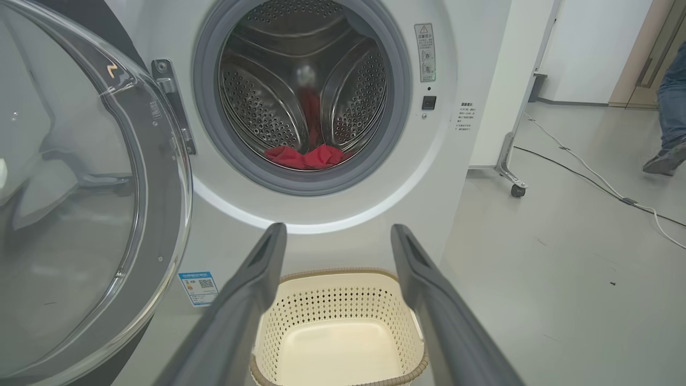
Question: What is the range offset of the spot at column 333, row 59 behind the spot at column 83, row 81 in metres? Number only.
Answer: 0.439

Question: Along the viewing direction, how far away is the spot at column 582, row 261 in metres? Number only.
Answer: 0.742

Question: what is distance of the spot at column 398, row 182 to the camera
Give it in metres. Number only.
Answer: 0.470

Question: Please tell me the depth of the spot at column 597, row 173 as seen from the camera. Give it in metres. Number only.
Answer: 1.232

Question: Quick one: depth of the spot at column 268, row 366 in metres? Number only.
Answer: 0.421

